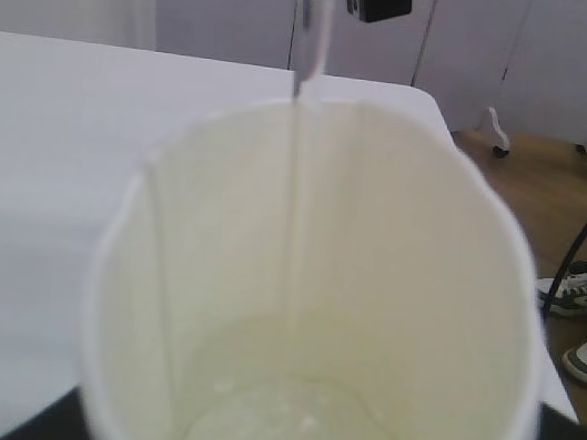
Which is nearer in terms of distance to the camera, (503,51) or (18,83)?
(18,83)

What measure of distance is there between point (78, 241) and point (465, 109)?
4.757ft

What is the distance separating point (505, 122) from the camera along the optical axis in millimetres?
1606

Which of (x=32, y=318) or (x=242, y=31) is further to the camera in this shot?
(x=242, y=31)

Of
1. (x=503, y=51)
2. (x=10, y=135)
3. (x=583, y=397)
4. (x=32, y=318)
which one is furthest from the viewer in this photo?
(x=503, y=51)

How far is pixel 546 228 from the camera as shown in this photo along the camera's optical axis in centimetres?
137.8

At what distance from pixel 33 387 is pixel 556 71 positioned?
162.4 cm

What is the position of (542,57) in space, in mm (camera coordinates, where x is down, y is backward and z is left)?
(-444, -1495, -675)

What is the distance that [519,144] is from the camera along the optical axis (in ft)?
5.70

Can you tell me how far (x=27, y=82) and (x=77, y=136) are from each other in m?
0.10

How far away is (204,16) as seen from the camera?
1277mm

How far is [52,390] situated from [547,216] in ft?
4.68

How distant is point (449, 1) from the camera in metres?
1.37

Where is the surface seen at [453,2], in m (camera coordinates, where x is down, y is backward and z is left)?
(-0.546, -1.371, -0.401)

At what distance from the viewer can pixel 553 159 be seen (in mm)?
1685

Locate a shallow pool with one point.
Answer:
(269, 439)

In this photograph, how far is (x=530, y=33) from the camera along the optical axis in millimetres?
1450

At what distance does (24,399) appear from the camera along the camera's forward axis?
0.680 feet
